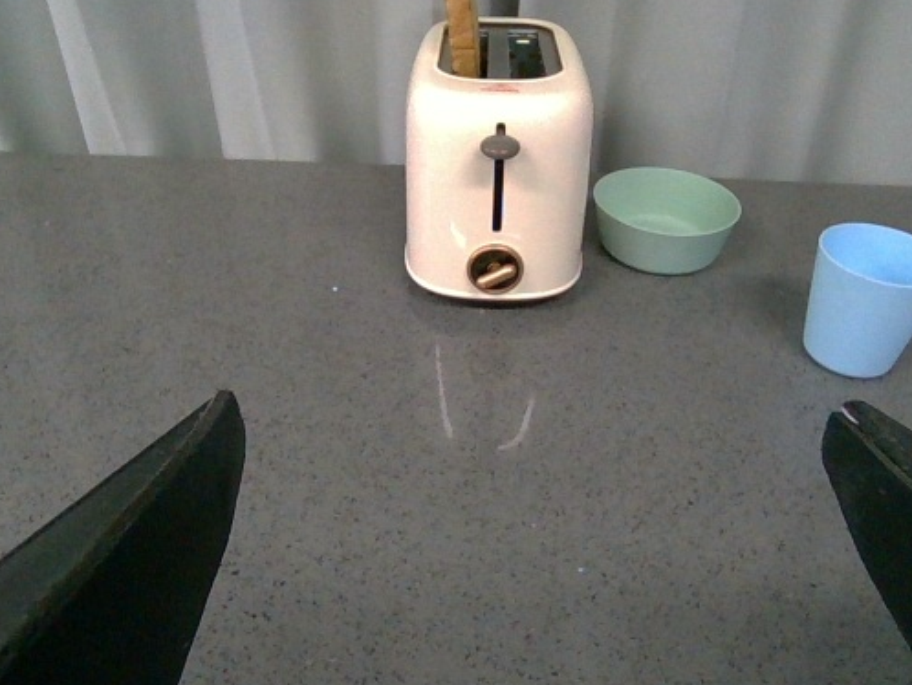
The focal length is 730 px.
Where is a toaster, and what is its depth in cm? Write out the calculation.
Pixel: (497, 140)
Endpoints: (407, 157), (589, 162)
Apparent span = sqrt((589 - 407)**2 + (162 - 157)**2) = 182 px
Actual span ~ 12.2 cm
Distance = focal length * actual span / apparent span = 730 * 12.2 / 182 = 48.9 cm
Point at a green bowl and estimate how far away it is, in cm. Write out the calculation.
Pixel: (652, 211)
Endpoints: (597, 220), (737, 220)
Apparent span = 737 - 597 = 140 px
Actual span ~ 11.8 cm
Distance = focal length * actual span / apparent span = 730 * 11.8 / 140 = 61.5 cm
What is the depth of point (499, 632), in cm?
32.8
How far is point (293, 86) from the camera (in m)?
0.724
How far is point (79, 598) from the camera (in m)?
0.065
